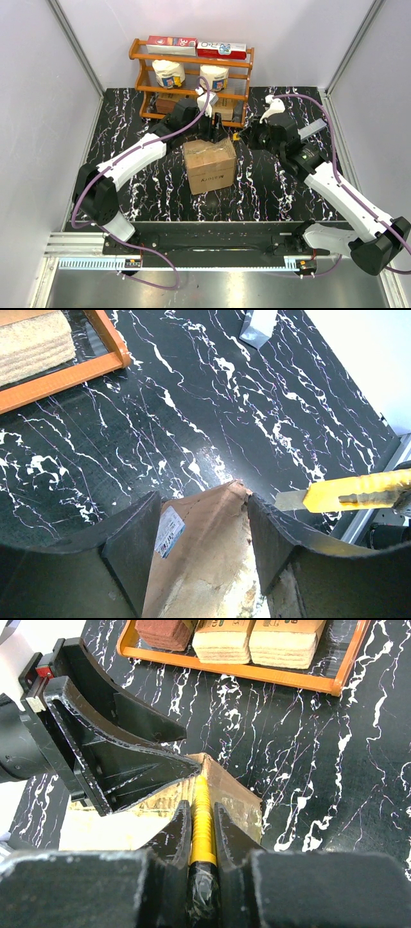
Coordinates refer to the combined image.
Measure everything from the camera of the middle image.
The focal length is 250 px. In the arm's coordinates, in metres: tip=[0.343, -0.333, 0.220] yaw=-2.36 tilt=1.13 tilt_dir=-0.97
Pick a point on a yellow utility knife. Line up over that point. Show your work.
Yellow utility knife: pixel (359, 491)
Where the gripper would land: (189, 502)
Gap right in the image ≈ 0.059 m
Gap up in the image ≈ 0.002 m
Image right, in the arm's axes = (cos(yaw), sin(yaw)) = (cos(-2.36), sin(-2.36)) = (-0.710, -0.704)
Image up, in the arm's axes = (-sin(yaw), cos(yaw)) = (0.704, -0.710)
Move = gap right × image right + gap up × image up = 0.059 × (-0.710, -0.704) + 0.002 × (0.704, -0.710) = (-0.040, -0.043) m
Goal = tip + move = (0.343, -0.333) + (-0.040, -0.043) = (0.303, -0.376) m
Length of the move = √((-0.040)² + (-0.043)²) = 0.059 m
Lined up to begin with (within 0.02 m)? 0.059 ≥ 0.02, so no
